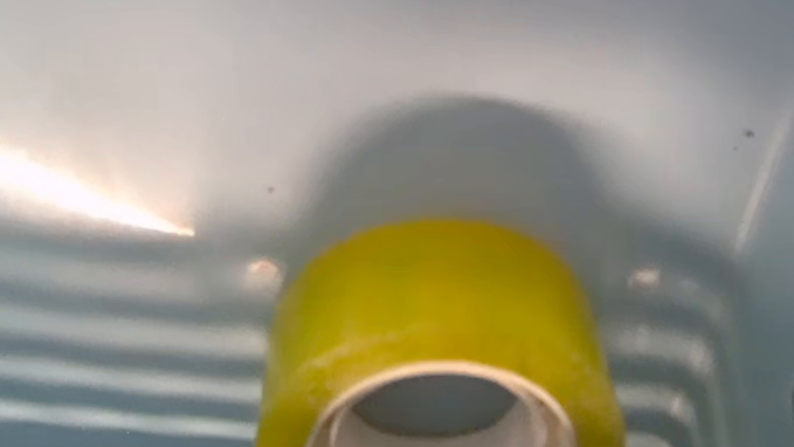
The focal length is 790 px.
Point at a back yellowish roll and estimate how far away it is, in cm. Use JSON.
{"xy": [425, 296], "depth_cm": 9.1}
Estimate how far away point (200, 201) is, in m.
0.101
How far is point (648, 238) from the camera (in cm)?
10.3
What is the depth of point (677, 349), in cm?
11.2
